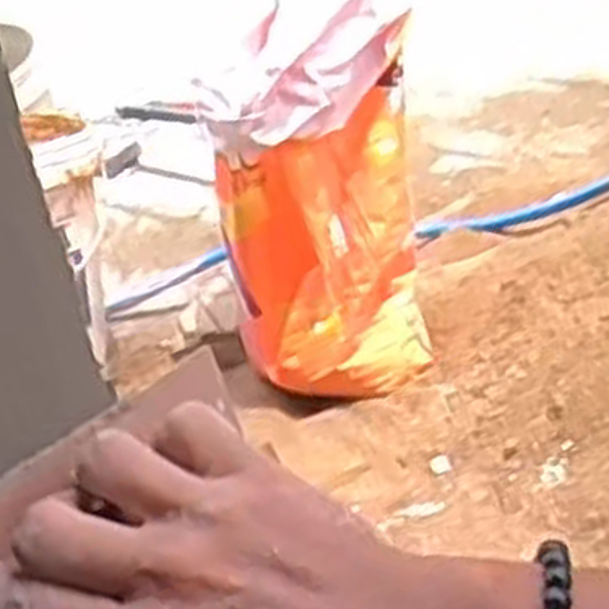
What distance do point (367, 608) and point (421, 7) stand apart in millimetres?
2099

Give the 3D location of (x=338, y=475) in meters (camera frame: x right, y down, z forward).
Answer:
(0.035, 0.179, 1.333)

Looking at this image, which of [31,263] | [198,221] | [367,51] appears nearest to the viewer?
[31,263]

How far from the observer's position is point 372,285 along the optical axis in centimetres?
139.8

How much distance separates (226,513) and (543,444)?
882 mm

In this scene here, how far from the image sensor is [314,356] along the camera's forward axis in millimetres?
1428

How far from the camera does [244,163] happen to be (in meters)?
1.366

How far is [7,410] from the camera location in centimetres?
40.0

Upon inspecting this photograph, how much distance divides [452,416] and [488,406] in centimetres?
4.4

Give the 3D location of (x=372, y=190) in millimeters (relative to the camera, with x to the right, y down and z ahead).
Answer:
(73, -123, 1374)

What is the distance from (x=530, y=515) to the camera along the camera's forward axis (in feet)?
3.757

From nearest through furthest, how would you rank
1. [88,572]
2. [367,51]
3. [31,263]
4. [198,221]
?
1. [88,572]
2. [31,263]
3. [367,51]
4. [198,221]

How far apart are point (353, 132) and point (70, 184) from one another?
38.8cm

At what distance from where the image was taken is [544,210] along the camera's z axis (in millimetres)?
1727

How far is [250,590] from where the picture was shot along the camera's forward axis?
1.145ft

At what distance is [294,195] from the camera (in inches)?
53.41

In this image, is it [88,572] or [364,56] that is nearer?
[88,572]

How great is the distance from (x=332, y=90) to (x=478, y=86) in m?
1.002

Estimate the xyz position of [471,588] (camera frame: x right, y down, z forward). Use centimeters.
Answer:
(4.7, 8.0, 36.0)

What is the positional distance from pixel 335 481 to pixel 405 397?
0.413 feet

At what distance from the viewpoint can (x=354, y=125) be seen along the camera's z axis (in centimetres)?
137.5

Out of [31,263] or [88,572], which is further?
[31,263]

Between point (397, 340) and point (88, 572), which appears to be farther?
point (397, 340)
